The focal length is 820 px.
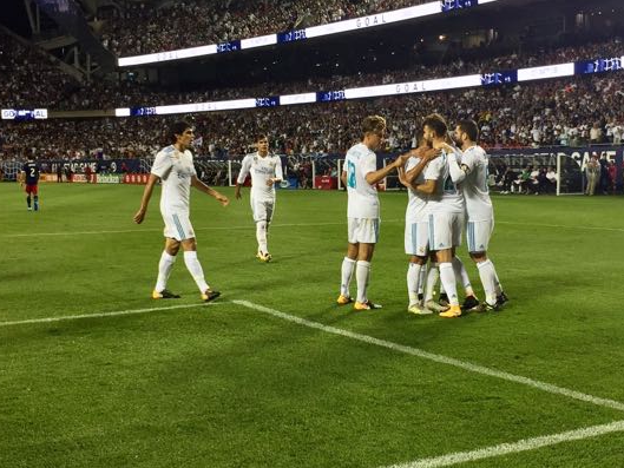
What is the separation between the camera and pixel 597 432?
5.13m

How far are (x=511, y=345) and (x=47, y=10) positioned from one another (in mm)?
77864

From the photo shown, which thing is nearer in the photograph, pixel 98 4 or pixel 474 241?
pixel 474 241

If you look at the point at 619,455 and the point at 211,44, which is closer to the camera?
the point at 619,455

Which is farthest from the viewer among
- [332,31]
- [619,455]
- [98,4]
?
[98,4]

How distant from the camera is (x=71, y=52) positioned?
81493 mm

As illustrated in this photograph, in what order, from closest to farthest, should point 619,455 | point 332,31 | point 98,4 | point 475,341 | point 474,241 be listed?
point 619,455 → point 475,341 → point 474,241 → point 332,31 → point 98,4

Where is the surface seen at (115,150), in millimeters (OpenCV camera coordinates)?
(-16397, -6991, 70403)

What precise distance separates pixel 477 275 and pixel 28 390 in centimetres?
719

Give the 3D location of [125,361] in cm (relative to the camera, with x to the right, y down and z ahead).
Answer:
(-166, 115, 753)

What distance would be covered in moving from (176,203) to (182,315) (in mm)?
1551

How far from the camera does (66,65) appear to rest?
79.3 m

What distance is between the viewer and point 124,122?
73879 millimetres

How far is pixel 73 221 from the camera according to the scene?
24.8 m

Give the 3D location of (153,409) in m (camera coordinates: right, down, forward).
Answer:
(-1.13, 1.26, 6.00)

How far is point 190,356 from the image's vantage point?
766 centimetres

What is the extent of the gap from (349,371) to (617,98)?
3823 centimetres

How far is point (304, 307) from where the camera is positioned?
1019 centimetres

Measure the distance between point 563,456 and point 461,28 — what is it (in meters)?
51.7

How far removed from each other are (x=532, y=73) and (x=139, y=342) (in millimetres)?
40015

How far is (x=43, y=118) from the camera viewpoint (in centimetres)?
7532

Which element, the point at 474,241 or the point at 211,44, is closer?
the point at 474,241

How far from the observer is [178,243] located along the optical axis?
10937 mm
